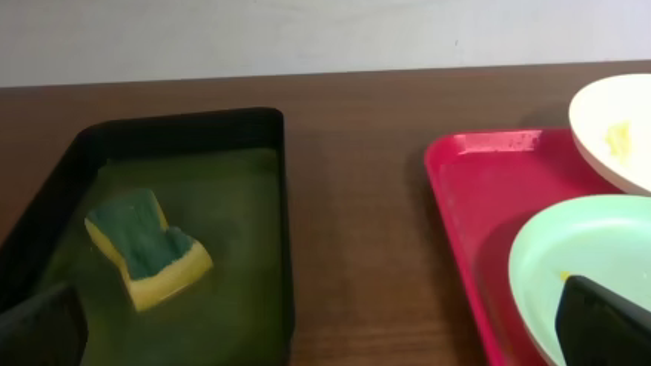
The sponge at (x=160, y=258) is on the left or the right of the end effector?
Left
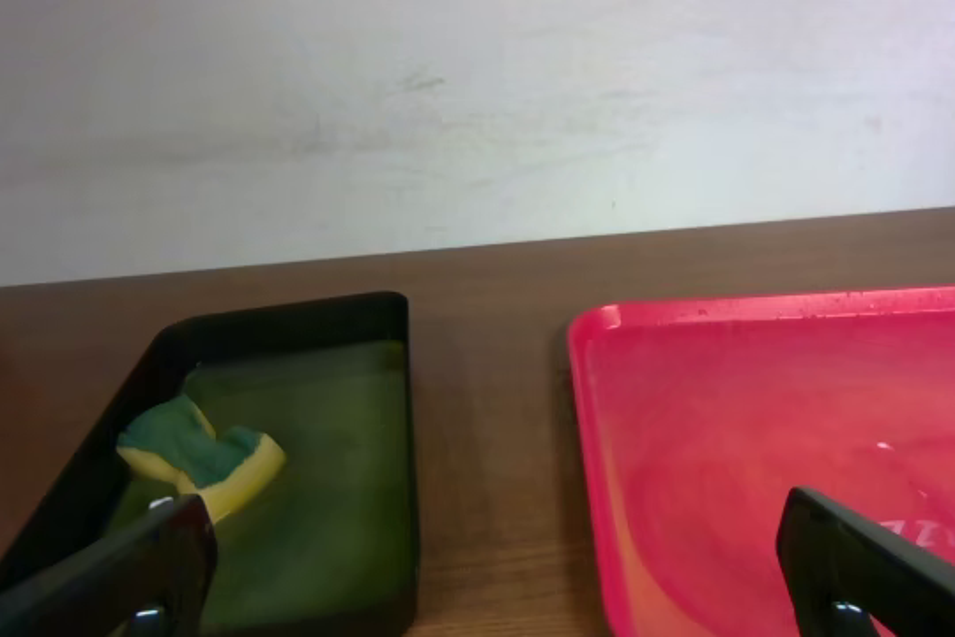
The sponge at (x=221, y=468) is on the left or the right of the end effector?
Left
